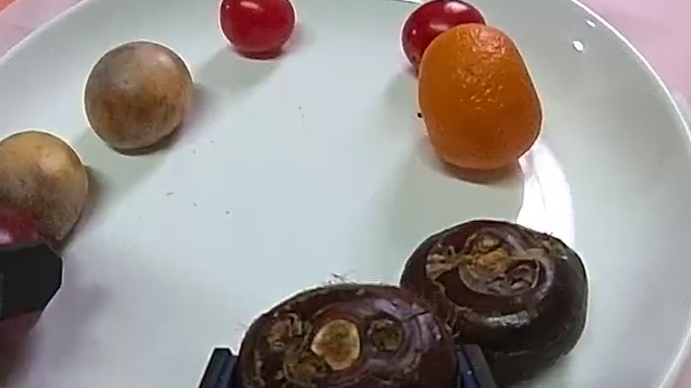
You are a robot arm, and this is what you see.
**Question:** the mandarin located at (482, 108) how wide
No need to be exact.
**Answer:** 4 centimeters.

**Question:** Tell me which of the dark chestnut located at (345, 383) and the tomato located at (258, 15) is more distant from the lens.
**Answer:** The tomato.

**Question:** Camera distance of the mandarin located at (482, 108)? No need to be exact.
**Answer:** 17 centimeters.

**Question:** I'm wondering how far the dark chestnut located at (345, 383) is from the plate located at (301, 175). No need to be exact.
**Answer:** 11 centimeters.

